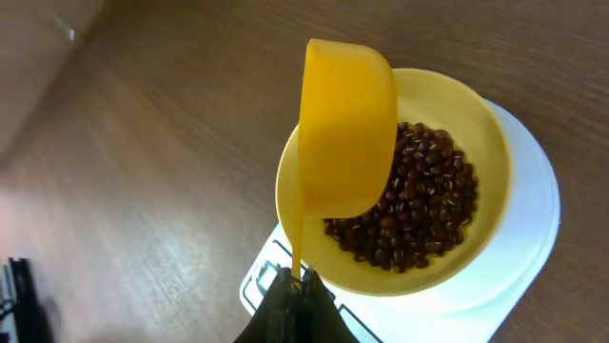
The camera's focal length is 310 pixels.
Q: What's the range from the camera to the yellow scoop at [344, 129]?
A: ~0.106 meters
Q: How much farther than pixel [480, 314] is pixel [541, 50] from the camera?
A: ~0.050 meters
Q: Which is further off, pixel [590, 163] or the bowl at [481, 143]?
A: pixel [590, 163]
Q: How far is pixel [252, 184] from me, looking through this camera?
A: ~0.306 meters
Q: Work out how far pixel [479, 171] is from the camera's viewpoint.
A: ~0.165 meters
